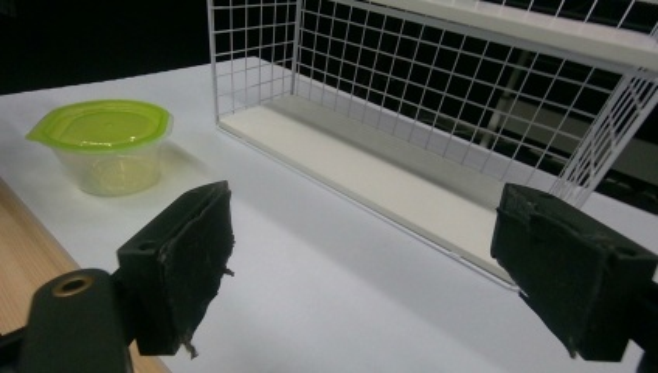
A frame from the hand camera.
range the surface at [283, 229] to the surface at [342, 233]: 6cm
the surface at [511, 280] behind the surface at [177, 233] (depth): 23cm
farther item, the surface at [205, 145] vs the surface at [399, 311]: the surface at [205, 145]
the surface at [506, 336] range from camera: 26cm
